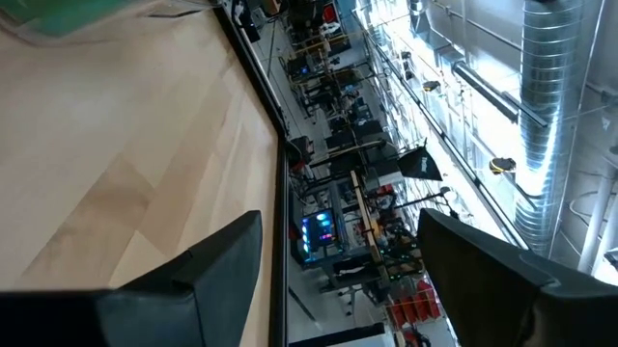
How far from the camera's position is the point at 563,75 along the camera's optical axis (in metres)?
2.58

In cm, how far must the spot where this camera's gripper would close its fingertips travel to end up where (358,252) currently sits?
334.0

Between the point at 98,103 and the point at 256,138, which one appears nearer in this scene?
the point at 98,103

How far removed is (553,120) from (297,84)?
124.48 inches

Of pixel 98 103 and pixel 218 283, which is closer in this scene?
pixel 218 283

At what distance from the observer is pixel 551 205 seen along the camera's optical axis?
3.31 meters

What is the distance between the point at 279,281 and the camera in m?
0.47

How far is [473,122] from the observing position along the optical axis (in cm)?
428.4

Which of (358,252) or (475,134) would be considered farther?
(475,134)

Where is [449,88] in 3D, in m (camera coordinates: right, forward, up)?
(2.115, 4.554, 1.253)

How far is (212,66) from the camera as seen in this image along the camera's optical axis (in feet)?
1.78

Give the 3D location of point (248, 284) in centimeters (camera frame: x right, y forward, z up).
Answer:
(-1.5, 8.9, -3.1)

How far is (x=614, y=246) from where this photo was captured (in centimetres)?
276.1

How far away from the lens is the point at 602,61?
2.50 meters

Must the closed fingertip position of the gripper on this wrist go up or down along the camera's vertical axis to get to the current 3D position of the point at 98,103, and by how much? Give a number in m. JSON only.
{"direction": "up", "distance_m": 0.078}

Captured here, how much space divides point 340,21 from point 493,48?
85.13 inches

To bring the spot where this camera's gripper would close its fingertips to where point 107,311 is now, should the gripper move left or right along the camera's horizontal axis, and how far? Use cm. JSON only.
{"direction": "left", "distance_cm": 3.4}

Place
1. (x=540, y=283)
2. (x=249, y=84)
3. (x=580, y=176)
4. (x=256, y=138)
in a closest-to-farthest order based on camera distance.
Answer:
(x=540, y=283) → (x=256, y=138) → (x=249, y=84) → (x=580, y=176)

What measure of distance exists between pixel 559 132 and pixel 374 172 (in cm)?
172.5

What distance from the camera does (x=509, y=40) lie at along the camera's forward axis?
11.194ft

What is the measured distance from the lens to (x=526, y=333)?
6.1 centimetres

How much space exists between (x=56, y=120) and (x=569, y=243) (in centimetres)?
442.2

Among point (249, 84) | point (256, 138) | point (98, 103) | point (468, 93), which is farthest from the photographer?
point (468, 93)

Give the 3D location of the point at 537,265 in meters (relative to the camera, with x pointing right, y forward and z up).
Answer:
(0.049, 0.066, -0.019)

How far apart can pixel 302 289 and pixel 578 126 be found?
115.83 inches

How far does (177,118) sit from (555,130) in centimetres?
348.0

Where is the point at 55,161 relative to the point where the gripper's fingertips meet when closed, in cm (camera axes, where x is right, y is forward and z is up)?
(-17.7, 10.2, 2.8)
